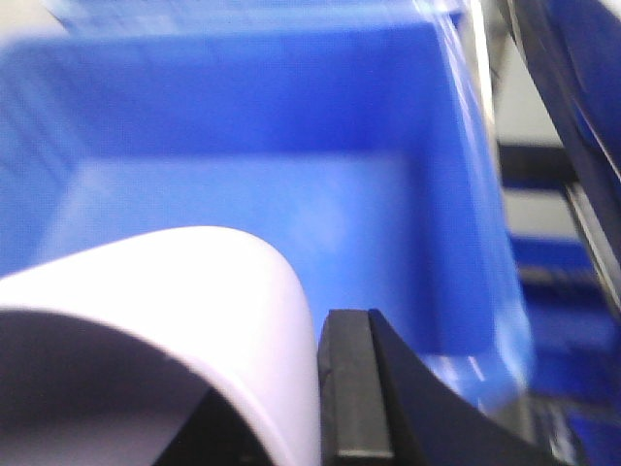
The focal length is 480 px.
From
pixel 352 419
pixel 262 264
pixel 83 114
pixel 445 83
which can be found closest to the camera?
pixel 352 419

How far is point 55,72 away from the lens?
1.596 feet

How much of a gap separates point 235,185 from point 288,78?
0.420ft

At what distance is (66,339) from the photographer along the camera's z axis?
12.6 cm

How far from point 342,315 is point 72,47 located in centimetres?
46.7

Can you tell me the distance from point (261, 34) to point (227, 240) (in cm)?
37.9

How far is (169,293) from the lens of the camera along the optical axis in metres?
0.084

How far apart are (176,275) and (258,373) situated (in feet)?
0.087

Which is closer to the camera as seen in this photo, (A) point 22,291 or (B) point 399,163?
(A) point 22,291

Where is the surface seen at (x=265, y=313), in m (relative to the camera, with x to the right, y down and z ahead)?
(-0.009, 0.019, 0.095)

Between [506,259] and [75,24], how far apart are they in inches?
17.16

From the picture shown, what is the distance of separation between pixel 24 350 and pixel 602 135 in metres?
0.490

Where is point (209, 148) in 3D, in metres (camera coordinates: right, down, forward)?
(-0.117, -0.081, 0.546)

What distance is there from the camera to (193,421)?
0.089 meters

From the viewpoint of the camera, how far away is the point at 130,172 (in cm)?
54.8

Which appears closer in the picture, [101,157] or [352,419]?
[352,419]

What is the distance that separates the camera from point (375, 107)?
1.645 ft

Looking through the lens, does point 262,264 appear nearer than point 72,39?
Yes

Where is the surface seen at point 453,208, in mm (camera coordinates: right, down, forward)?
(97, -8, 334)

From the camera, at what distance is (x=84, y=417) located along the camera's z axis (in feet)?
0.401

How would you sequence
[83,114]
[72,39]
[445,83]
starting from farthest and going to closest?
[83,114], [72,39], [445,83]

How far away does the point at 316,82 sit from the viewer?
1.584 ft

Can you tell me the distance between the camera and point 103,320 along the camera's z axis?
0.073 metres
